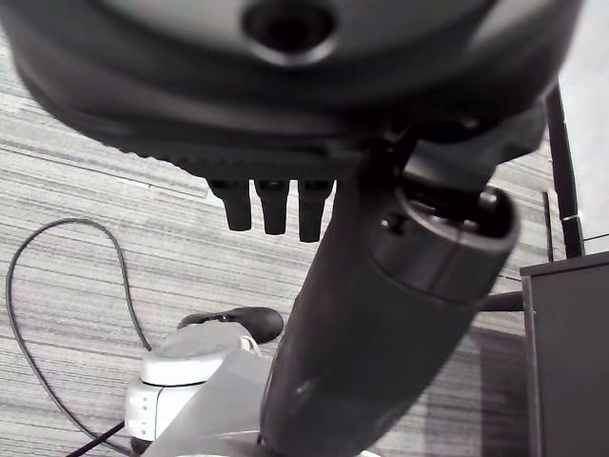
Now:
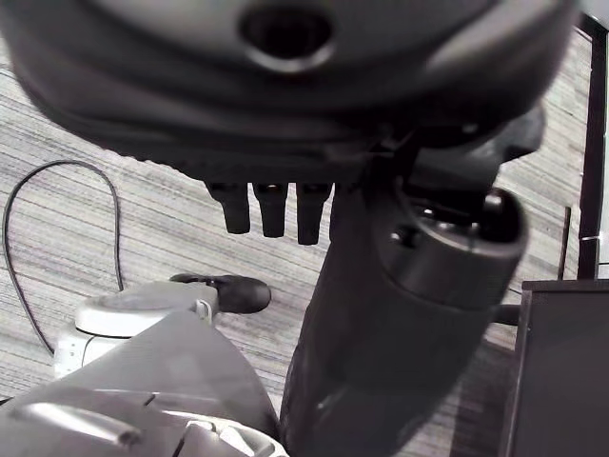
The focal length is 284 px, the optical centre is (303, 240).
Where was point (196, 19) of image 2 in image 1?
on the gripper
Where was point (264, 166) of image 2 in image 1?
on the gripper
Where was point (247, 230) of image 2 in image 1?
on the gripper
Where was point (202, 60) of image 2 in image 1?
on the gripper
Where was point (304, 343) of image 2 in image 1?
on the gripper
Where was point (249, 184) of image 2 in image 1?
on the gripper
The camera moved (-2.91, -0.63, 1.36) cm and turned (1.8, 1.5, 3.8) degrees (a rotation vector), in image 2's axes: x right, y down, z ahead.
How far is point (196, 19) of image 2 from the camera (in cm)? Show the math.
Match in image 1: it moves with the camera, so can't triangulate
Depth ~ 3.7 cm
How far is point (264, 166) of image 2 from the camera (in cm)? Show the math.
Match in image 1: it moves with the camera, so can't triangulate
Depth ~ 6.2 cm
